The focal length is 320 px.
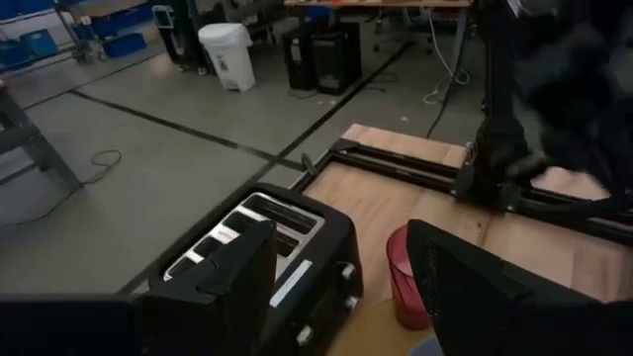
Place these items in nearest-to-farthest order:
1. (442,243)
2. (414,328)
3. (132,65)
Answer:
(442,243) < (414,328) < (132,65)

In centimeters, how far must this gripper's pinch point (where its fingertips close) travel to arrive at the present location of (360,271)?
41.6

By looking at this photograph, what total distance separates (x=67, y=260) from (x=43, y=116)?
96.68 inches

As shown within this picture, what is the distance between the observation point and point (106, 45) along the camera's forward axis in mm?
4333

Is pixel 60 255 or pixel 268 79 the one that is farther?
pixel 268 79

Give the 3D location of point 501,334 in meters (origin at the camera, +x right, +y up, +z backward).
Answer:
(0.035, -0.030, -0.061)

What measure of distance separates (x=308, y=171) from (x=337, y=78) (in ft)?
7.931

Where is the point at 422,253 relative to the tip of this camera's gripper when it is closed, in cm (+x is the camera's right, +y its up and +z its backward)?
(2.1, -0.2, 1.6)

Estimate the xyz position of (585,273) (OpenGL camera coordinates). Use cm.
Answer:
(44.3, -15.3, -52.6)

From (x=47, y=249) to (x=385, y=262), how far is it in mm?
2141

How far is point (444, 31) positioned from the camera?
12.079 ft

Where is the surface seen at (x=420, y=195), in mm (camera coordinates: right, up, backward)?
(228, -31, -711)

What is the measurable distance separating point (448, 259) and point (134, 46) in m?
5.683

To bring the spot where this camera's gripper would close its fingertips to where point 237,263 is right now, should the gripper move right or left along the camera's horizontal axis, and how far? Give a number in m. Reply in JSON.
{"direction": "left", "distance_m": 0.028}

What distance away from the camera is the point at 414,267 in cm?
9.9

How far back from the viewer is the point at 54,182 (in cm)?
238.2

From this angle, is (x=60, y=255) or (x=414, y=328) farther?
(x=60, y=255)

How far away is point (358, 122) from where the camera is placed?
102.47 inches

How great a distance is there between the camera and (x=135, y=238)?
1.839 metres

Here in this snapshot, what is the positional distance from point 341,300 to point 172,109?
3.194 meters

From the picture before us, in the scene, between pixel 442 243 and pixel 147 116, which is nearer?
pixel 442 243

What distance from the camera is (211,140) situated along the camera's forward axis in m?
2.611

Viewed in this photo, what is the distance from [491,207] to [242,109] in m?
2.670

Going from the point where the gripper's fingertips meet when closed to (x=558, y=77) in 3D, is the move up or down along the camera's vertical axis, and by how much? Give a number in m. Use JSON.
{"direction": "up", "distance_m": 0.111}

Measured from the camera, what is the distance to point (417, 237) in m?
0.097

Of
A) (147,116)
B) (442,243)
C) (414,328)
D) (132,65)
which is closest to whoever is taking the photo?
(442,243)

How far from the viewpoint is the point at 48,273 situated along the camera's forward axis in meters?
1.715
